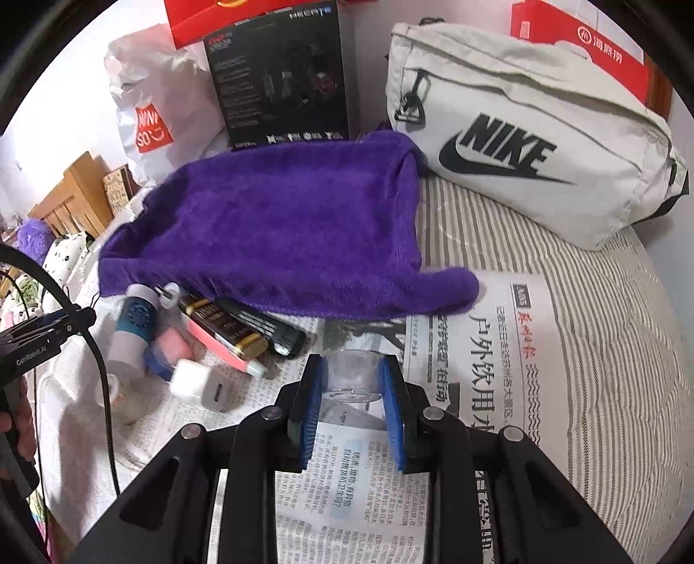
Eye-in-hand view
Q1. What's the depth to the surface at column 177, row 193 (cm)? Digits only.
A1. 29.7

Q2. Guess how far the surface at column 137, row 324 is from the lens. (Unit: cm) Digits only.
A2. 16.3

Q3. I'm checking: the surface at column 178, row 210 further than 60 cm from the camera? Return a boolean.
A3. False

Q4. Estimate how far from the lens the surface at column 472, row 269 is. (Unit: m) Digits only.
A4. 0.198

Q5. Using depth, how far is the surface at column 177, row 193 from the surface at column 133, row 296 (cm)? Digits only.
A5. 20.1

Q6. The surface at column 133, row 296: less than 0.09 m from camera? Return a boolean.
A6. False

